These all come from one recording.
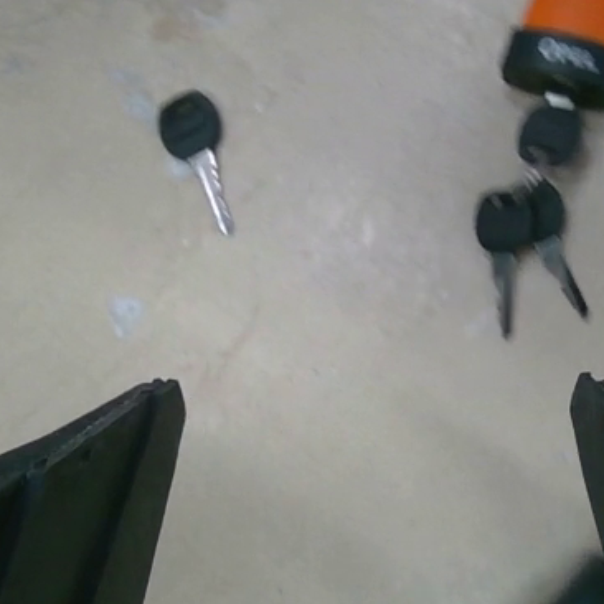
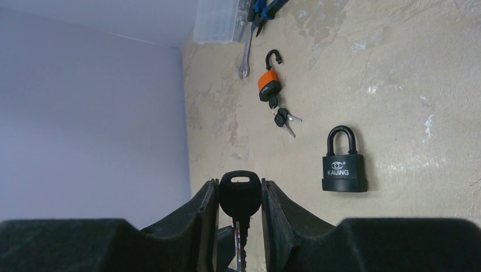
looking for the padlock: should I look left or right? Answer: Right.
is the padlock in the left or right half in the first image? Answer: Right.
